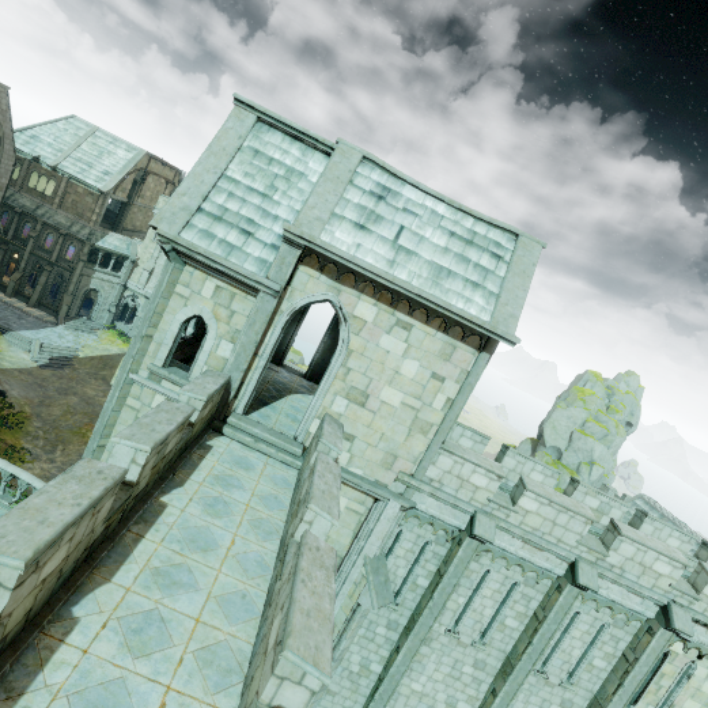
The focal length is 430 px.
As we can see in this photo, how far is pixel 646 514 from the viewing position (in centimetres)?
1730

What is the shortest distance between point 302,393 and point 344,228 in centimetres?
799

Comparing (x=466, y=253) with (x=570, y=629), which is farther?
(x=570, y=629)

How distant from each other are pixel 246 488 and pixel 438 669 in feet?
31.7

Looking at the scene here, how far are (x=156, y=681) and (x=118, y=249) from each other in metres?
50.7

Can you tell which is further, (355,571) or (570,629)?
(570,629)

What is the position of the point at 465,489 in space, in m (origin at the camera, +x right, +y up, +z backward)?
(3.30, -3.98, -13.28)

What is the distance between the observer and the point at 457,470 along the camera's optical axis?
13.2 m

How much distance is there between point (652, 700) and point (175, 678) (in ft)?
54.6

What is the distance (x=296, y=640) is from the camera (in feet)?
17.0

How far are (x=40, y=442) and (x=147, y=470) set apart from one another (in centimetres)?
3031

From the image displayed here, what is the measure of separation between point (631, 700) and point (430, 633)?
7104 mm

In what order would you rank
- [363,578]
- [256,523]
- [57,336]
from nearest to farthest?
[256,523] < [363,578] < [57,336]

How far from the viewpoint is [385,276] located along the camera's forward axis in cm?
1128

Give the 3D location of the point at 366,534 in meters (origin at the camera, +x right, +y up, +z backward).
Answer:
(0.35, -5.33, -13.32)

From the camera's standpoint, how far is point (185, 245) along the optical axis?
1124 cm

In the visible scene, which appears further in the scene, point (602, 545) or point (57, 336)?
point (57, 336)

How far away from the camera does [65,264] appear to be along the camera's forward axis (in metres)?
45.6

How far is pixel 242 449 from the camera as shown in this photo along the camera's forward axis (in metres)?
11.9

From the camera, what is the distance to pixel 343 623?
44.3 ft

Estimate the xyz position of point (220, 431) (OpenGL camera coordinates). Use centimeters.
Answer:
(-368, -208, -1204)

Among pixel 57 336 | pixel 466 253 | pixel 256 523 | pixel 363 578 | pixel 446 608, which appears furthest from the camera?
pixel 57 336

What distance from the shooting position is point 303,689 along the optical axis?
510 cm
